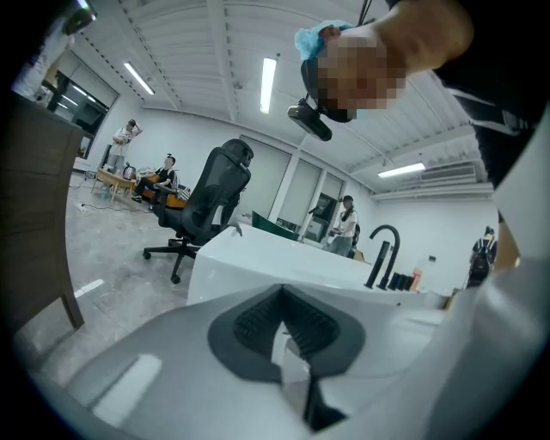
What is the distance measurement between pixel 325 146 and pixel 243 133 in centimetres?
214.4

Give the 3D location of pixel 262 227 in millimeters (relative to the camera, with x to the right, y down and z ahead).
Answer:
(-306, 134, 2532)

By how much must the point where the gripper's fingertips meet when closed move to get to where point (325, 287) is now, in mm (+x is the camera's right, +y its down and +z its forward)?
(118, 126, 204)

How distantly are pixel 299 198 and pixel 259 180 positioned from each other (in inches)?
45.25

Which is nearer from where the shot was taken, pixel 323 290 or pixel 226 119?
pixel 323 290

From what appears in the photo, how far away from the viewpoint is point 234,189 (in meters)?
0.996

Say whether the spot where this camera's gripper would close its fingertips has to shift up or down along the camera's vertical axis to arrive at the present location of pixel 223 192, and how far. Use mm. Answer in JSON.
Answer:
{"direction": "up", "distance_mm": 268}

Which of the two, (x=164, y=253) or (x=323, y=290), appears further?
(x=164, y=253)

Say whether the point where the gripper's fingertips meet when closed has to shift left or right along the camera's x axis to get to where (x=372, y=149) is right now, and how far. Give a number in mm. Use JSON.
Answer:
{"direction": "right", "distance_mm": 2046}

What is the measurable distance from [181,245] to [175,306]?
1.810ft

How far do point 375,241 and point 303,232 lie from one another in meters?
2.309

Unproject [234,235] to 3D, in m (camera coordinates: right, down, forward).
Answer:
(-0.231, 0.077, 0.660)

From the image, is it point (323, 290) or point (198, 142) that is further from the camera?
point (198, 142)

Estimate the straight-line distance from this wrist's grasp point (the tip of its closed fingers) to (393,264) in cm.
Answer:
57.8

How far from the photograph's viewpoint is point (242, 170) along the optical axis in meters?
0.941

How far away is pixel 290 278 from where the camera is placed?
11.79 inches

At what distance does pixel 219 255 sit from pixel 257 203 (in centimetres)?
306.1

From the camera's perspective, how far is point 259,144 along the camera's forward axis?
3158 mm

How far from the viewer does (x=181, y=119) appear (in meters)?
2.584

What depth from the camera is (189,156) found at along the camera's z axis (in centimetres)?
276.3

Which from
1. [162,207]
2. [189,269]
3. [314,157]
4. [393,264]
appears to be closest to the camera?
[393,264]

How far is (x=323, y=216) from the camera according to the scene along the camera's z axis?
3.664 m

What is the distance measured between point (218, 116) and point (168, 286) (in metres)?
3.763

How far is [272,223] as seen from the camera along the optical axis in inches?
100.09

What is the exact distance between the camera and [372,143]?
6.856 feet

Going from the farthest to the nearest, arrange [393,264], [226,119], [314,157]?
[314,157], [226,119], [393,264]

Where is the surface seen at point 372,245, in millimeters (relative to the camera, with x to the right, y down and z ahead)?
(2928, 771, 3472)
